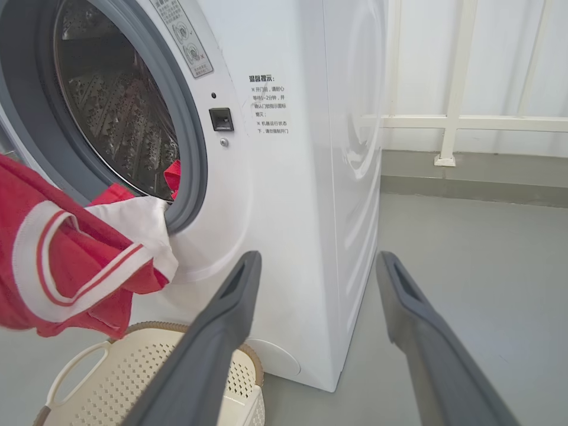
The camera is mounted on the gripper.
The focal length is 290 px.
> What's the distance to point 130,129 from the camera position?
around 588 mm
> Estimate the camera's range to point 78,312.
around 237 mm
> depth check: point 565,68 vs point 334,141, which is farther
point 565,68
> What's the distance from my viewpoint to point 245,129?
around 247 mm
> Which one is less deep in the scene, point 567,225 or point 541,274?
point 541,274
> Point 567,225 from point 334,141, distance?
around 848 mm
